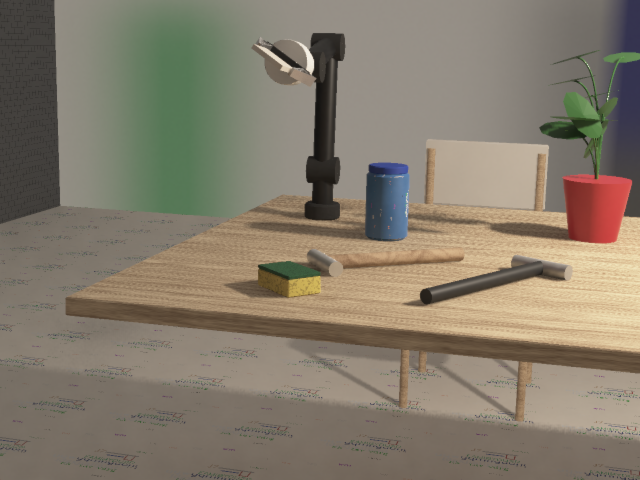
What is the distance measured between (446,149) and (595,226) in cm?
149.9

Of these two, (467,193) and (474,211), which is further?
(467,193)

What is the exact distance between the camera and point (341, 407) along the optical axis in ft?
10.880

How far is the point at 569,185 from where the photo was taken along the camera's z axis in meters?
2.067

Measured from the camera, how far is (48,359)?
12.257ft

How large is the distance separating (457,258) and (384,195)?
23.6 cm

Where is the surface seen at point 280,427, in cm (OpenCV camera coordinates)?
(-12.3, 58.4, 313.5)

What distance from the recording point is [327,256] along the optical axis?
1.762 metres

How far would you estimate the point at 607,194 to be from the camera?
6.662 ft

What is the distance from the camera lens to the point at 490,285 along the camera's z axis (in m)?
1.652

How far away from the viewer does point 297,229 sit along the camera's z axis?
7.036ft

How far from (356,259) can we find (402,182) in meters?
0.297

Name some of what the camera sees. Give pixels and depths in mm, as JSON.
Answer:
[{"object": "hammer", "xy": [381, 259], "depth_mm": 1800}, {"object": "jar", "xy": [387, 201], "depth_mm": 2017}]

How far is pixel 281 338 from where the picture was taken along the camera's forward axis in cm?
406.0

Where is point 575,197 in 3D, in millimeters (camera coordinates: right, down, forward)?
(523, -87, 2060)

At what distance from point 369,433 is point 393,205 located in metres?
1.271

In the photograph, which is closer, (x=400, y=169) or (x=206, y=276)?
(x=206, y=276)

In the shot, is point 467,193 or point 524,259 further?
point 467,193
